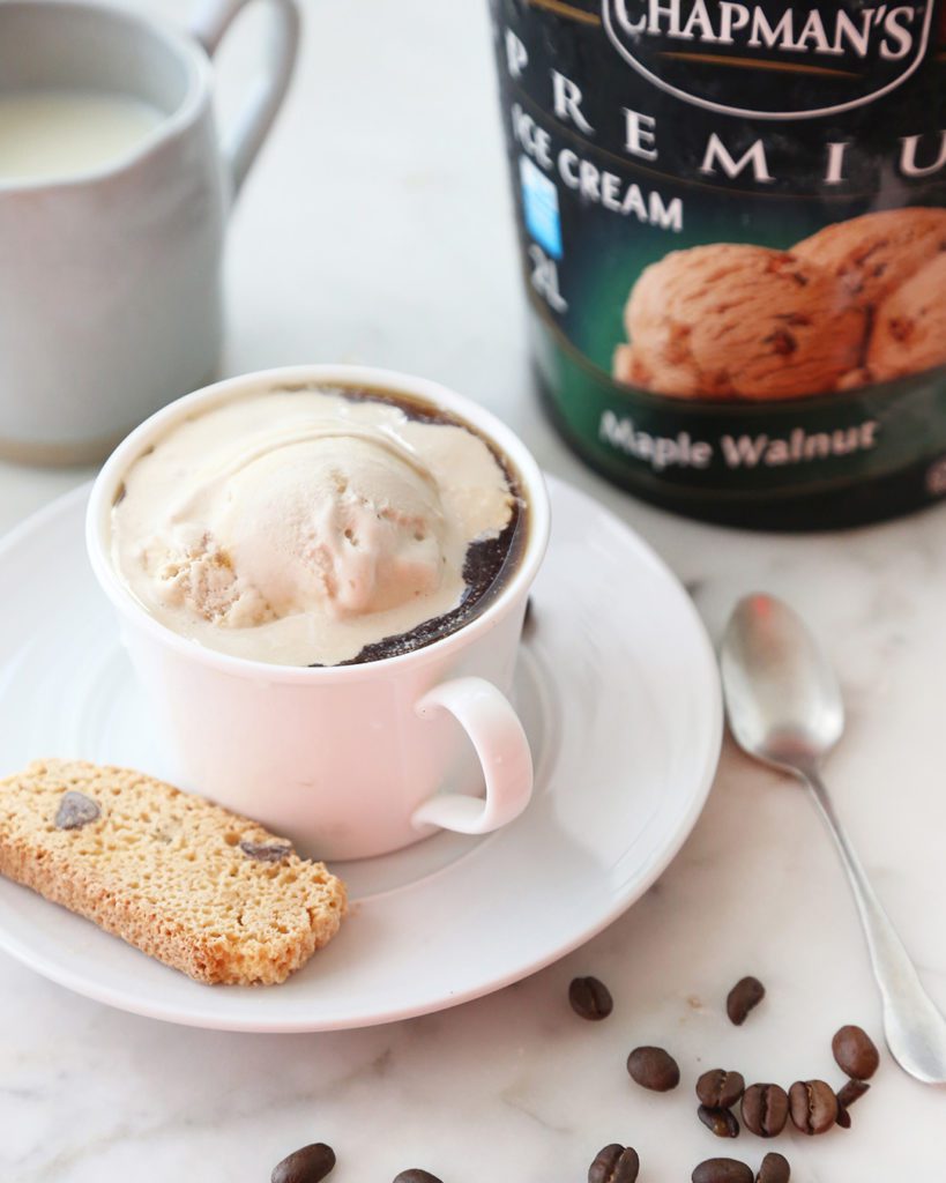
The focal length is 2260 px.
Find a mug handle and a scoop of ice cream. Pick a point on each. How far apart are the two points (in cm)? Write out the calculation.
Mug handle: pixel (491, 752), depth ≈ 40.2 cm
Scoop of ice cream: pixel (307, 525), depth ≈ 41.5 cm
Difference across the image ≈ 5.3 cm
Depth difference = 41.5 − 40.2 = 1.3 cm
Straight-line distance = √(difference across the image² + depth difference²) = √(5.3² + 1.3²) = 5.5 cm
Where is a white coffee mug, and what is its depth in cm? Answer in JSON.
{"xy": [349, 713], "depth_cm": 40.7}
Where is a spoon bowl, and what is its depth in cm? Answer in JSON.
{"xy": [779, 685], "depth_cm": 47.4}
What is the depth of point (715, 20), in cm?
42.6
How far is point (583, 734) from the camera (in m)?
0.457
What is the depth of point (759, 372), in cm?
48.2
